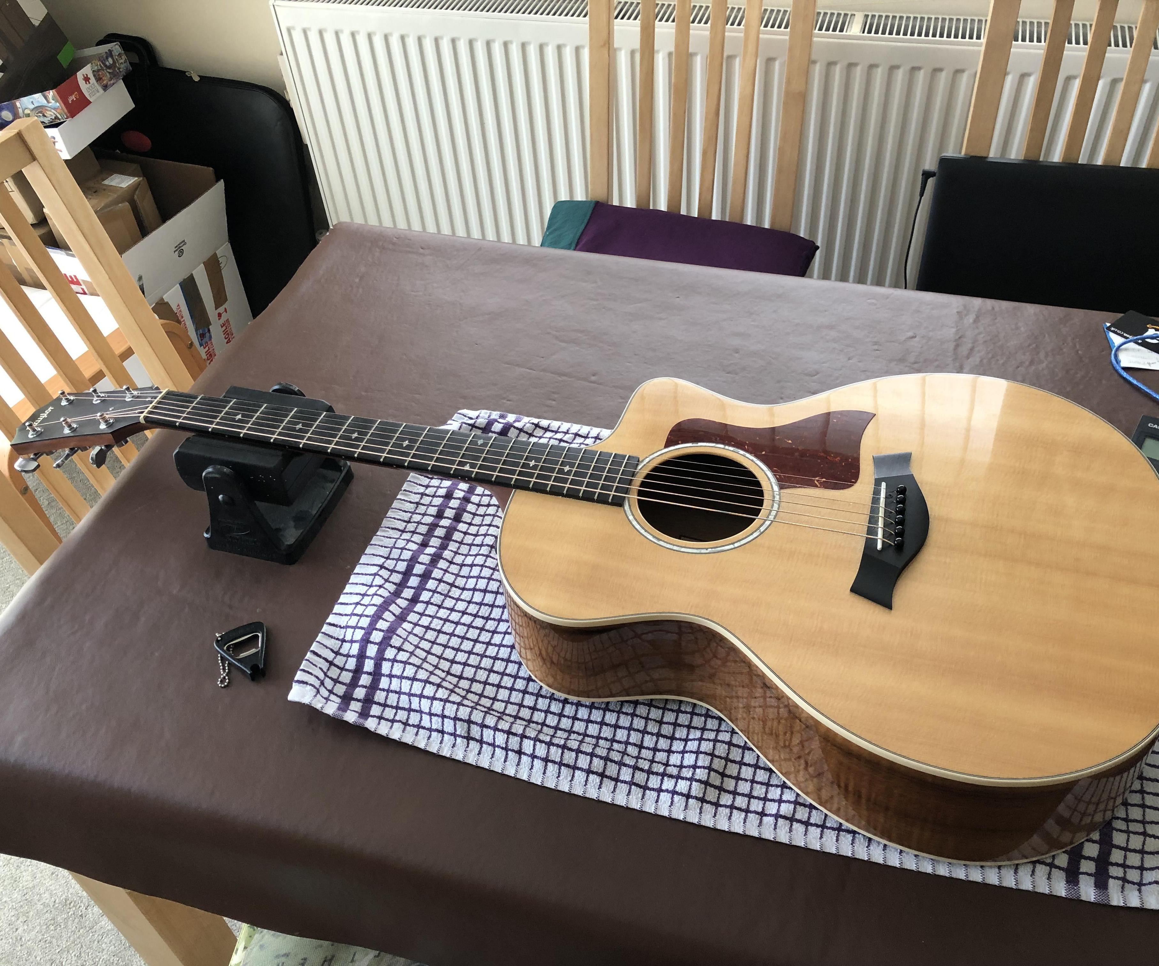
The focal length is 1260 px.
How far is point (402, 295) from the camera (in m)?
1.55
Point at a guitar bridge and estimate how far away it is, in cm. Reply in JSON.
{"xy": [890, 528], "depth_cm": 113.5}
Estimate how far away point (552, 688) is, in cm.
117.7
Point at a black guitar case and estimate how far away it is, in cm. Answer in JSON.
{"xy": [231, 152], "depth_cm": 231.0}
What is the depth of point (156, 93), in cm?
229.5
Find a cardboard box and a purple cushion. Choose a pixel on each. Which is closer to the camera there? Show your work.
Cardboard box: at (182, 255), depth ≈ 226.6 cm
Purple cushion: at (693, 241), depth ≈ 179.2 cm
Depths: 179.2 < 226.6
Closer to the camera: purple cushion
